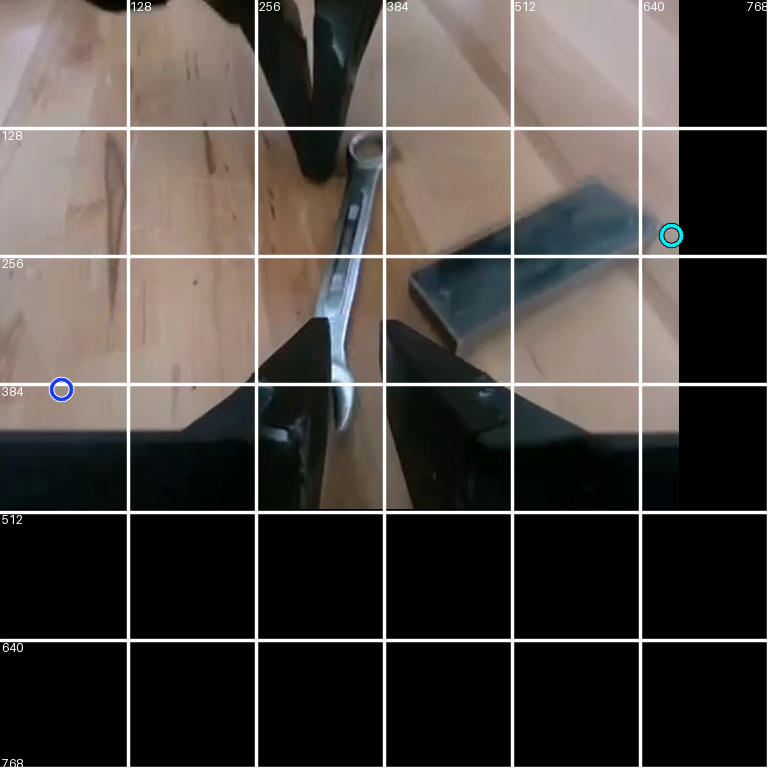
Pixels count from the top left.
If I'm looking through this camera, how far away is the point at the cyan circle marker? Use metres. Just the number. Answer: 0.138
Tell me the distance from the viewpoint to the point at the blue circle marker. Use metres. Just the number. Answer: 0.130
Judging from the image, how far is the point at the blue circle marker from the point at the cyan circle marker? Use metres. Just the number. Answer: 0.186
